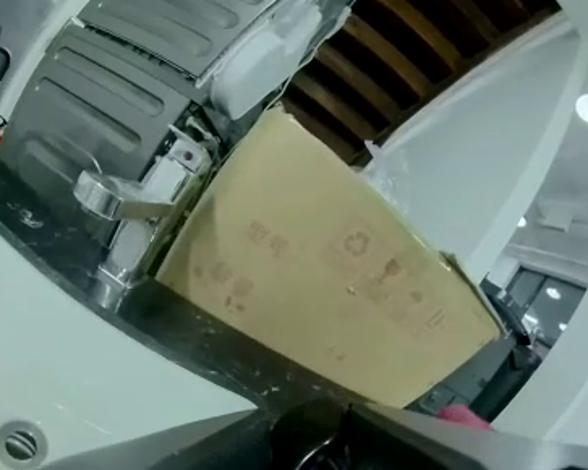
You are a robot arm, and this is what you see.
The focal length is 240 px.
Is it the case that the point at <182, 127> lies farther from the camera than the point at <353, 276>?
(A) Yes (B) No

(A) Yes

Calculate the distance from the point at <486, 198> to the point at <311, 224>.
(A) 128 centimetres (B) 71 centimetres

(B) 71 centimetres

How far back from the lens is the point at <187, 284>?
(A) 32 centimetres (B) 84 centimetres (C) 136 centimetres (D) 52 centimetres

(A) 32 centimetres

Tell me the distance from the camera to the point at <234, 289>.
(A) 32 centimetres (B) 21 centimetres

(A) 32 centimetres

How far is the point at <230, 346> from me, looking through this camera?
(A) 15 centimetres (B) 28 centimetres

(B) 28 centimetres

